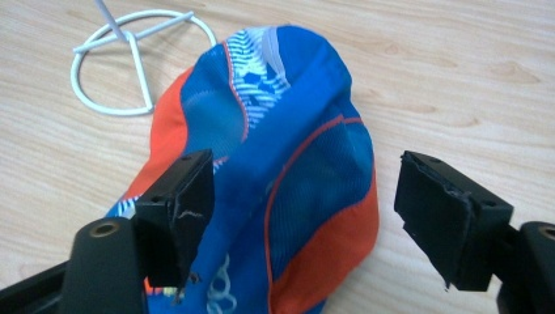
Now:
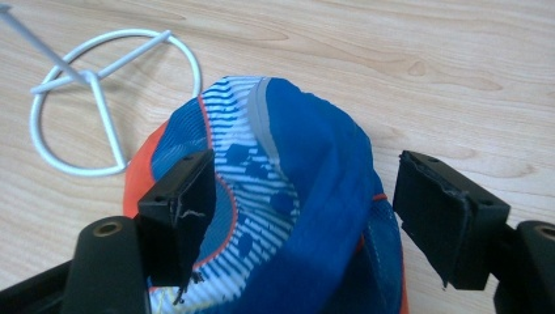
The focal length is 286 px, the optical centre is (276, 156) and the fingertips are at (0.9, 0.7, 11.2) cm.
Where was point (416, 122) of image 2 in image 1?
[390, 86]
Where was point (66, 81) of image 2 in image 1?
[107, 41]
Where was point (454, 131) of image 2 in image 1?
[419, 93]
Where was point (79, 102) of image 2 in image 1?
[112, 62]
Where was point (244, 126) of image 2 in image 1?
[258, 62]
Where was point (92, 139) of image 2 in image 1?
[123, 89]
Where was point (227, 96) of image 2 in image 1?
[244, 43]
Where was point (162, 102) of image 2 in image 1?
[184, 65]
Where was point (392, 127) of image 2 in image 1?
[370, 89]
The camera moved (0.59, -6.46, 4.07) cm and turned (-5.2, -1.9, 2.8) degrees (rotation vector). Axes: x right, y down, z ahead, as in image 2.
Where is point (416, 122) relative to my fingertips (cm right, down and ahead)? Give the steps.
In image 1: (390, 86)
Lens distortion: small
Without the rotation = (390, 86) rotated by (5.2, 1.9, -2.8) degrees = (400, 51)
Parallax in y = 51 - 122 = -71 px
Pixels from centre = 51 - 156 = -105 px
Depth = (focal length * move down - pixels from centre * move ahead) / parallax = (286 * (-6.46) - (-105) * 4.07) / (-71) = (-1847.56 - (-427.35)) / (-71) = -1420.21 / (-71) = 20.0 cm
Right of the camera = (x - centre x) * depth / focal length = (416 - 276) * 20.0 / 286 = 9.8 cm
Down from the camera = (y - centre y) * depth / focal length = (122 - 156) * 20.0 / 286 = -2.4 cm
Offset = (right, down, depth) - fingertips = (9.8, -2.4, 20.0) - (0.9, 0.7, 11.2) = (8.9, -3.1, 8.8) cm
Between the fingers? no
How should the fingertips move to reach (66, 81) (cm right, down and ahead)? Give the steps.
In image 1: (107, 41)
Lens distortion: small
Without the rotation = (107, 41) rotated by (5.2, 1.9, -2.8) degrees = (107, 21)
Parallax in y = 21 - 81 = -60 px
Pixels from centre = 21 - 156 = -135 px
Depth = (focal length * move down - pixels from centre * move ahead) / parallax = (286 * (-6.46) - (-135) * 4.07) / (-60) = (-1847.56 - (-549.45)) / (-60) = -1298.11 / (-60) = 21.6 cm
Right of the camera: about -16.1 cm
Down from the camera: about -5.8 cm
Offset = (right, down, depth) - fingertips = (-16.1, -5.8, 21.6) - (0.9, 0.7, 11.2) = (-17.0, -6.5, 10.4) cm
Between the fingers? no
